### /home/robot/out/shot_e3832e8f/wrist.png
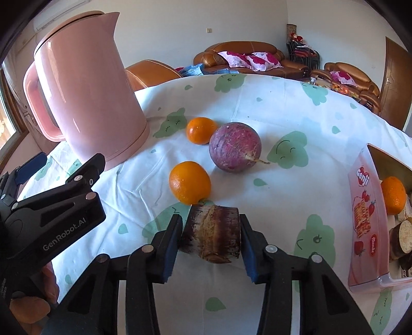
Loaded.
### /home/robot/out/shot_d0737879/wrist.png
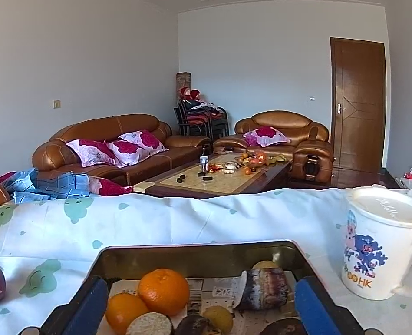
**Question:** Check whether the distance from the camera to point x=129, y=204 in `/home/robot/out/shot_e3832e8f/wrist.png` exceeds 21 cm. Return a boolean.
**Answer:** False

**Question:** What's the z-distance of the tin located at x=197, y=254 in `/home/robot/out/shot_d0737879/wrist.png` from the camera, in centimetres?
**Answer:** 25.7

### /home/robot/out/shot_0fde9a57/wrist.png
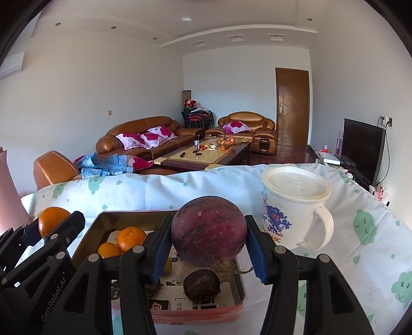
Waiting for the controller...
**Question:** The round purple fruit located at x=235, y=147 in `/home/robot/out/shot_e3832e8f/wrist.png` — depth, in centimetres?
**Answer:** 13.6

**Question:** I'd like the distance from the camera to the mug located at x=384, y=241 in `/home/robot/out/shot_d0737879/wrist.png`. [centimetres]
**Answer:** 19.5

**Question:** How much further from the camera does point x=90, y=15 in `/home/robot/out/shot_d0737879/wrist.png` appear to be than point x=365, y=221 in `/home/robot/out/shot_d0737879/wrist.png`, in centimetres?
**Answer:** 257.5

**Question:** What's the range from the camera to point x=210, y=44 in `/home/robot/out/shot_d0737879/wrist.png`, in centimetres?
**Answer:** 433.1

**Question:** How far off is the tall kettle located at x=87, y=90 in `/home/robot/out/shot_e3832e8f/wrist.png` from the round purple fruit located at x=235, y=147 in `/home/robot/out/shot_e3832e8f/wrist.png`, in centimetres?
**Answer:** 18.8

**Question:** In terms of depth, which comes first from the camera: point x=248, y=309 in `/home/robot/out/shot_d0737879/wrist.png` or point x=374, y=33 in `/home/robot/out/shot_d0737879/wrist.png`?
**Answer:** point x=248, y=309 in `/home/robot/out/shot_d0737879/wrist.png`

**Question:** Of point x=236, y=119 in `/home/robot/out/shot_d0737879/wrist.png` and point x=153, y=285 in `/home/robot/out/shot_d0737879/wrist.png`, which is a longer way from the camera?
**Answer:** point x=236, y=119 in `/home/robot/out/shot_d0737879/wrist.png`

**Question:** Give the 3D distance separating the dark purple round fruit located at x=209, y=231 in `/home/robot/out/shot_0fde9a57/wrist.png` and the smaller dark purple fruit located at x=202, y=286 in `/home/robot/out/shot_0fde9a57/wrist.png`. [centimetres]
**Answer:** 9.0

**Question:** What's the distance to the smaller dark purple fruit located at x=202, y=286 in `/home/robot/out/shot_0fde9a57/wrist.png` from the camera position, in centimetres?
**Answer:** 13.1

